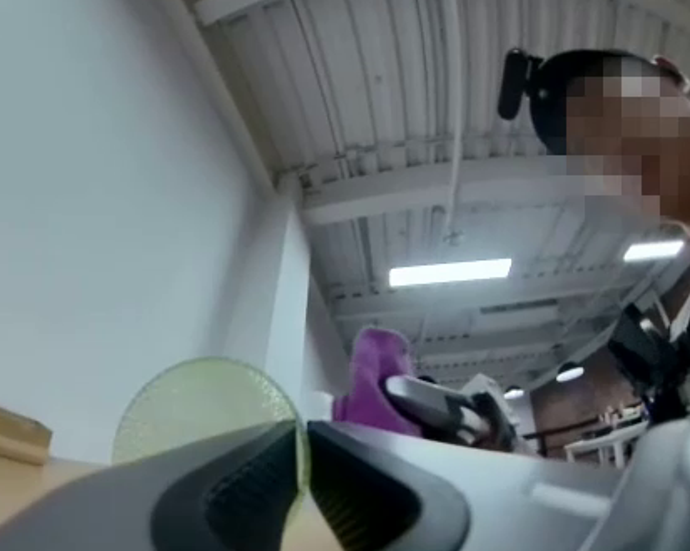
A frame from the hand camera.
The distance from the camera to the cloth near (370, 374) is 196 millimetres.
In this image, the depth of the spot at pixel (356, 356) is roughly 215 millimetres.
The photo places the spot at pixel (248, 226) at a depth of 1458 millimetres.
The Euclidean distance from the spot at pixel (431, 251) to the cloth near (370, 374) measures 2774 millimetres.
